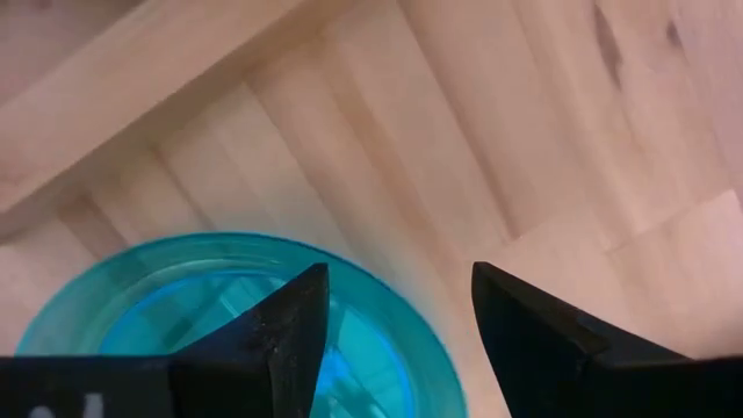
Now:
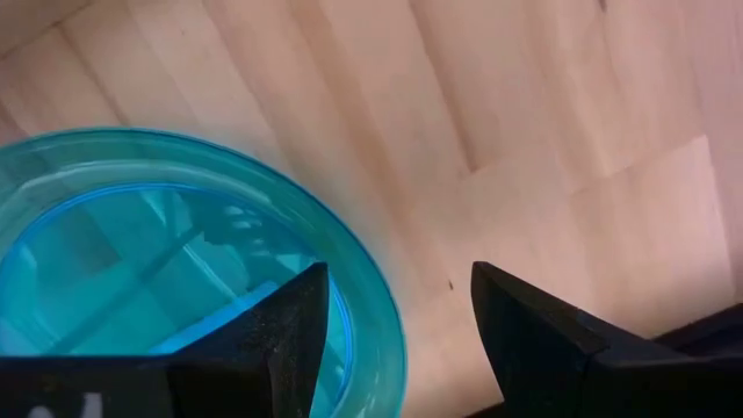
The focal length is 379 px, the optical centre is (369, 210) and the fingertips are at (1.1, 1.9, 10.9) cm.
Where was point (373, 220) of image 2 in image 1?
[426, 287]
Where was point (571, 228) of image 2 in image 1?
[613, 281]
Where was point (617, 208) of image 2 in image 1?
[656, 260]
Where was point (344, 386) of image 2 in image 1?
out of view
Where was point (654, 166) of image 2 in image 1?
[687, 220]
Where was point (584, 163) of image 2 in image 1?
[618, 221]
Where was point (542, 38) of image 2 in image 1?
[567, 119]
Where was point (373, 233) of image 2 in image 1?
[424, 297]
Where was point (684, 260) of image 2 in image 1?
[730, 304]
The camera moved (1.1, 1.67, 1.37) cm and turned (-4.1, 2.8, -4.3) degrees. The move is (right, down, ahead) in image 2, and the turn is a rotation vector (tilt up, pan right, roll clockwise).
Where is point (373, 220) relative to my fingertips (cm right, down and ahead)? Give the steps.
Match in image 1: (426, 287)
Lens distortion: small
Corrected for the turn = (426, 287) rotated by (4.1, -2.8, 4.3) degrees = (402, 262)
Disparity in y = 262 − 220 = 42 px
Pixels from centre = 262 − 210 = 52 px
Depth = (focal length × move down − pixels from centre × move ahead) / disparity = (379 × 1.67 − 52 × 1.37) / 42 = (632.93 − 71.24) / 42 = 561.69 / 42 = 13.4 cm
Right of the camera = (x − centre x) × depth / focal length = (373 − 369) × 13.4 / 379 = 0.1 cm
Down from the camera = (y − centre y) × depth / focal length = (220 − 210) × 13.4 / 379 = 0.4 cm
Offset = (right, down, depth) − fingertips = (0.1, 0.4, 13.4) − (1.1, 1.9, 10.9) = (-1.0, -1.5, 2.5) cm
If I closed now, would that point be between the fingertips? no
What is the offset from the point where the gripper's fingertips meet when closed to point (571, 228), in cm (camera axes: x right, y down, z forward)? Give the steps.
Match in image 1: (613, 281)
Lens distortion: small
Corrected for the turn = (613, 281) rotated by (4.1, -2.8, 4.3) degrees = (580, 268)
Disparity in y = 268 − 228 = 40 px
Pixels from centre = 268 − 210 = 58 px
Depth = (focal length × move down − pixels from centre × move ahead) / disparity = (379 × 1.67 − 58 × 1.37) / 40 = (632.93 − 79.46) / 40 = 553.47 / 40 = 13.8 cm
Right of the camera ≈ 7.5 cm
Down from the camera ≈ 0.6 cm
Offset = (right, down, depth) − fingertips = (7.5, 0.6, 13.8) − (1.1, 1.9, 10.9) = (6.4, -1.3, 2.9) cm
If I closed now, would that point be between the fingertips? no
